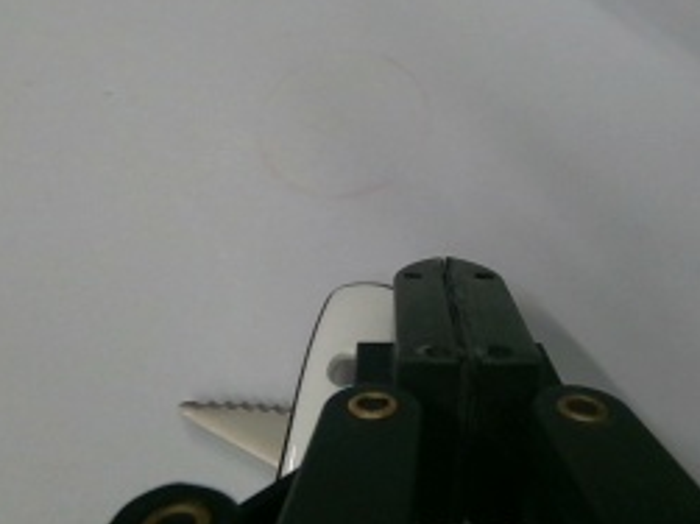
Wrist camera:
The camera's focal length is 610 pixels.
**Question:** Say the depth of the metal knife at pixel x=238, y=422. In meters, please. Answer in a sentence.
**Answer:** That's 0.114 m.

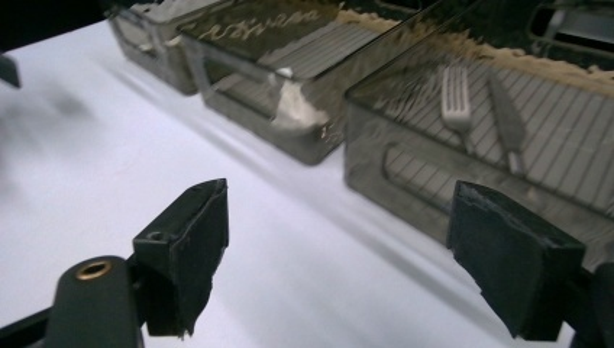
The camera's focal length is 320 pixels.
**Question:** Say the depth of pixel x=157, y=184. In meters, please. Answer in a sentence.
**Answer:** That's 0.249 m.

